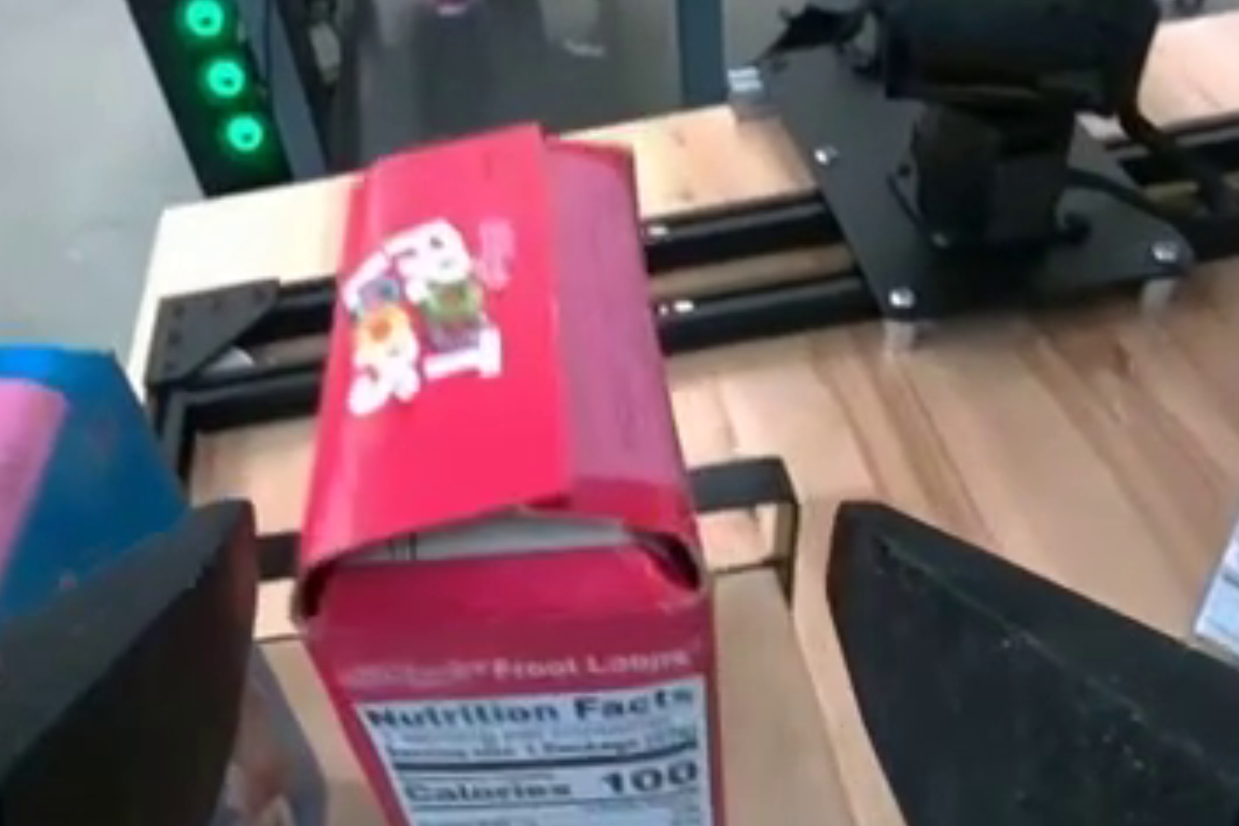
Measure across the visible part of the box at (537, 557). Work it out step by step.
Physical size ≈ 3.7 cm
Endpoints: (303, 574), (694, 546)
Apparent size = √((694 - 303)² + (574 - 546)²) = 392 px
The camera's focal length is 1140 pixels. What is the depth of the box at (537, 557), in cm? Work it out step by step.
Depth = focal length × physical size / apparent size = 1140 × 3.7 / 392 = 10.8 cm
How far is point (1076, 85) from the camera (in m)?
0.418
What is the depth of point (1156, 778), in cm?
6.4
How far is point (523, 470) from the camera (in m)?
0.106
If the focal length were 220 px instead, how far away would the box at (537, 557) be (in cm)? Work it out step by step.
Depth = focal length × physical size / apparent size = 220 × 3.7 / 392 = 2.1 cm
